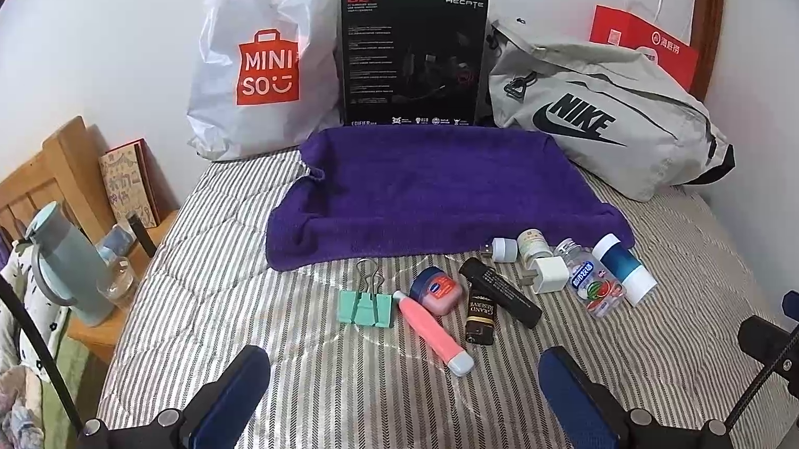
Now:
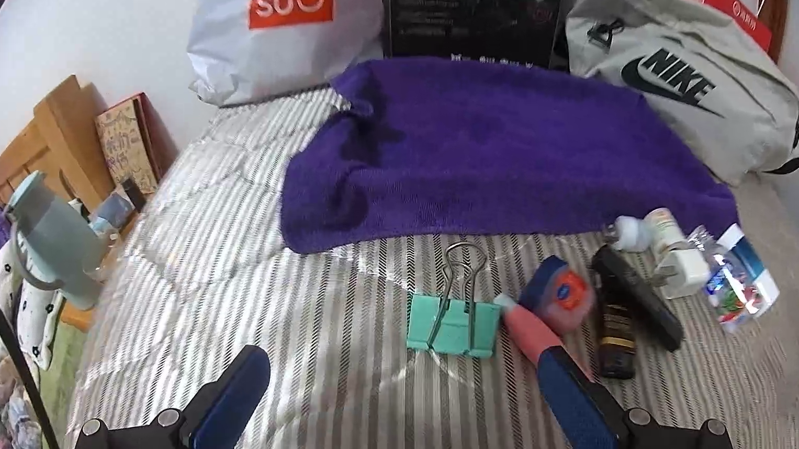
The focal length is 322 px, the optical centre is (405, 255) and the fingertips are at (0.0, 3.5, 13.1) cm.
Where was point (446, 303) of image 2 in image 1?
[359, 295]
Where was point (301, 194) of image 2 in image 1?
[278, 234]
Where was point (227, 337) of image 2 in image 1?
[232, 321]
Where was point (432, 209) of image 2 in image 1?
[359, 242]
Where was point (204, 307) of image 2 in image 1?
[216, 305]
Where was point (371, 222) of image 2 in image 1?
[321, 251]
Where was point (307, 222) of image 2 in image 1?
[282, 252]
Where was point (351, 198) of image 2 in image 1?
[309, 237]
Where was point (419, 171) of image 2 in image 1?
[349, 219]
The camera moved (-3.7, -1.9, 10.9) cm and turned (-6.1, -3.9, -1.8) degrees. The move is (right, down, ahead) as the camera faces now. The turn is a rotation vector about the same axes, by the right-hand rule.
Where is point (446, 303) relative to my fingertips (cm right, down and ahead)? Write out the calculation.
Match in image 1: (359, 295)
Lens distortion: small
Without the rotation = (359, 295) rotated by (6.1, 3.9, 1.8) degrees = (381, 259)
Parallax in x = 381 - 446 = -65 px
Pixels from centre = 381 - 405 = -24 px
Depth = (focal length · move right - pixels from centre · move ahead) / parallax = (322 · (-3.7) - (-24) · 10.9) / (-65) = (-1191.4 - (-261.6)) / (-65) = -929.8 / (-65) = 14.3 cm
Right of the camera = (x - centre x) · depth / focal length = (446 - 405) · 14.3 / 322 = 1.8 cm
Down from the camera = (y - centre y) · depth / focal length = (303 - 255) · 14.3 / 322 = 2.1 cm
From the fingertips = (right, down, depth) - fingertips = (1.8, 2.1, 14.3) - (0.0, 3.5, 13.1) = (1.8, -1.4, 1.2) cm
If I closed now, would that point be between the fingertips? no
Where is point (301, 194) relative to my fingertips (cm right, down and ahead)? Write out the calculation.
Match in image 1: (278, 234)
Lens distortion: small
Without the rotation = (278, 234) rotated by (6.1, 3.9, 1.8) degrees = (302, 197)
Parallax in y = 197 - 194 = 3 px, too small to triangulate
Depth by eye ≈ 16.2 cm
Right of the camera ≈ -5.5 cm
Down from the camera ≈ -3.2 cm
From the fingertips = (right, down, depth) - fingertips = (-5.5, -3.2, 16.2) - (0.0, 3.5, 13.1) = (-5.5, -6.7, 3.1) cm
If I closed now, would that point be between the fingertips? no
